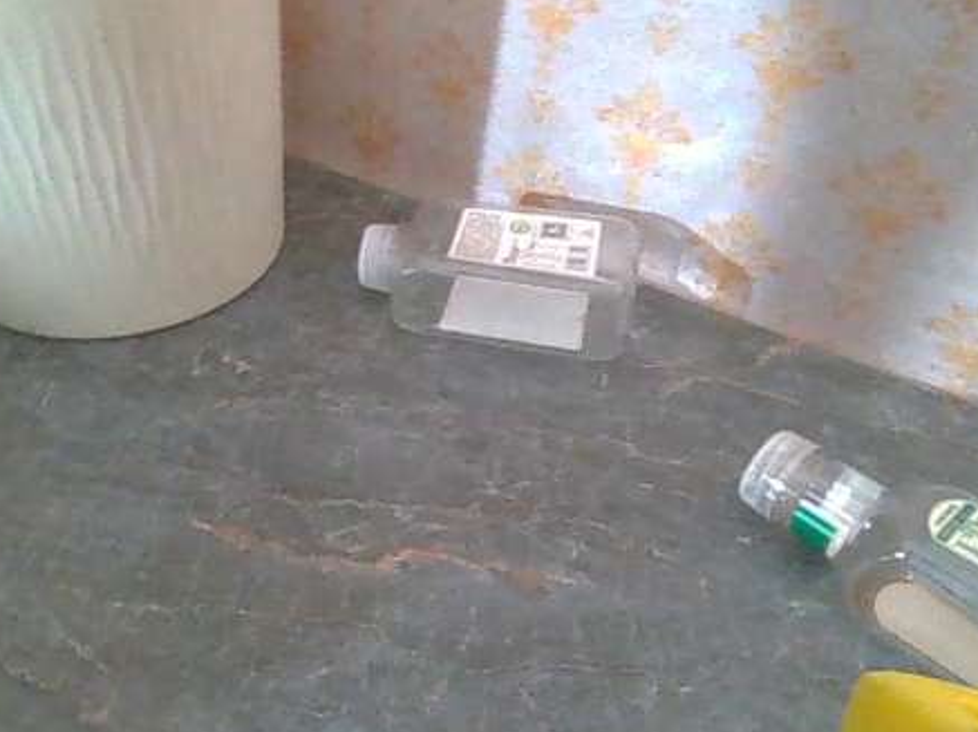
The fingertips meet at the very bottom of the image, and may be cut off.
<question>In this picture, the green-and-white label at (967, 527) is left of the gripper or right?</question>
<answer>right</answer>
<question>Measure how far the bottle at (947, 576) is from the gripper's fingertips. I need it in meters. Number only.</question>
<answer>0.331</answer>
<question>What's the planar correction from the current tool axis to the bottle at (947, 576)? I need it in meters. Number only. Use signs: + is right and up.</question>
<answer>[0.215, -0.145]</answer>
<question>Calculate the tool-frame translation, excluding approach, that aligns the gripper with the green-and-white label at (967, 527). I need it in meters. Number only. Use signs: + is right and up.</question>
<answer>[0.225, -0.130]</answer>
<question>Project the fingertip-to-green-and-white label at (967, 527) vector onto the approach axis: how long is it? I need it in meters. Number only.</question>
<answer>0.218</answer>
